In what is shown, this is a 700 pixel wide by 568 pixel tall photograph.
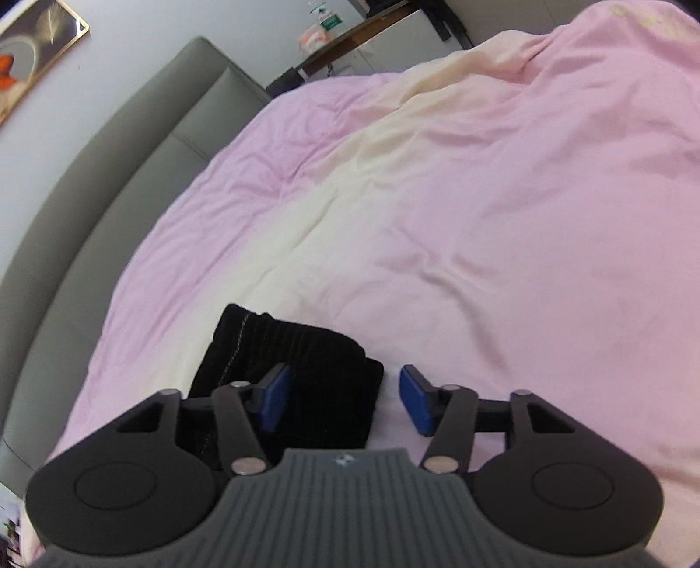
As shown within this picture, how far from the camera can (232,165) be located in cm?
56.8

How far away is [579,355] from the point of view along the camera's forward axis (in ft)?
0.39

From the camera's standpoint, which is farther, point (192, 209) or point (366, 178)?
point (192, 209)

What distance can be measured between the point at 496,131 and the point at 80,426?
2.506 feet

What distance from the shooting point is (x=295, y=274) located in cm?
30.1

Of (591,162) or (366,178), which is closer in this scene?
(591,162)

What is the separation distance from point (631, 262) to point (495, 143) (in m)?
0.15

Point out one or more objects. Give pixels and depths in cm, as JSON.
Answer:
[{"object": "grey headboard", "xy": [101, 184], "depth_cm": 67.9}]

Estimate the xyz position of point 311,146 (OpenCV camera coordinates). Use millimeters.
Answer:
(-63, -242, 496)

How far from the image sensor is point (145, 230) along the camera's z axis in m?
0.74

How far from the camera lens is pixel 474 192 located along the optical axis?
0.703ft

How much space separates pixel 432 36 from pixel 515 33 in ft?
3.11

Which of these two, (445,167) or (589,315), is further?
(445,167)

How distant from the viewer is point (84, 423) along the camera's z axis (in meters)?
0.43

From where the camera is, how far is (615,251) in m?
0.13

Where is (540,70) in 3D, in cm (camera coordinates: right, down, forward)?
(17.8, -21.1, 21.7)

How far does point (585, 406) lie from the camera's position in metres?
0.10

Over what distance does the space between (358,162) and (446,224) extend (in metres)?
0.18
